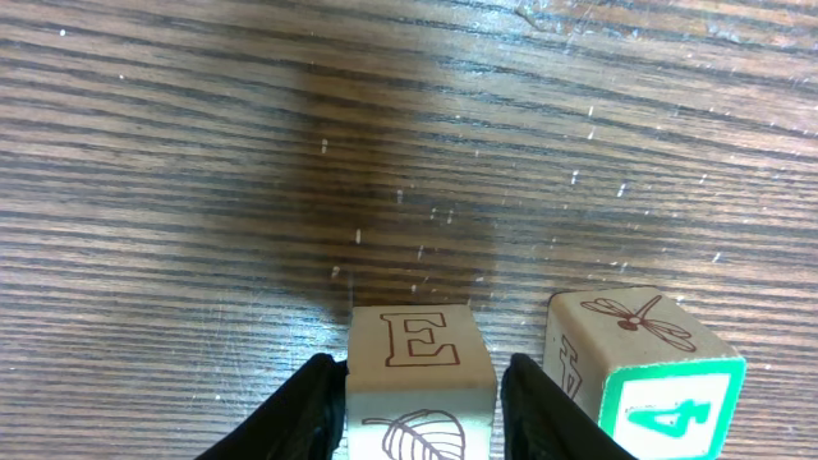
Operator: If someone said the camera shows the teal-topped cube at <643, 366> on the gripper's left, would you agree or disagree?
Robot: Disagree
Operator: To keep the teal-topped cube at <643, 366> from colliding with the leaf drawing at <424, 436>, which sideways direction in the image should it not be moved, left or right?
Robot: Left
